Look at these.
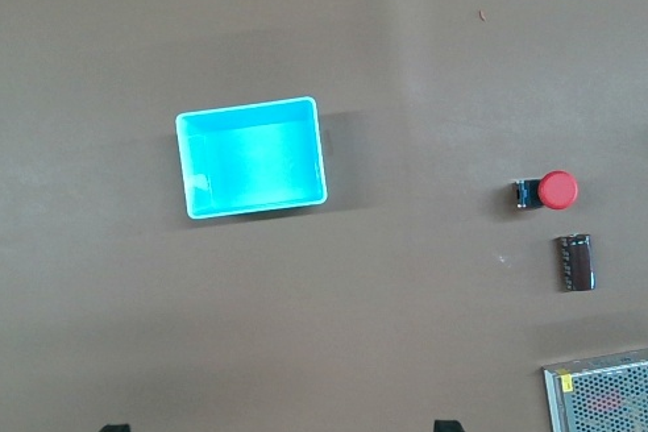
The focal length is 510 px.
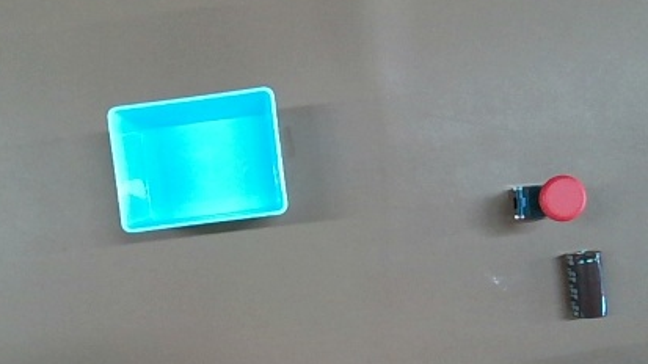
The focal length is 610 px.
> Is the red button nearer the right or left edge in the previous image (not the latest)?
Right
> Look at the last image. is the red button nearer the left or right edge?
Right
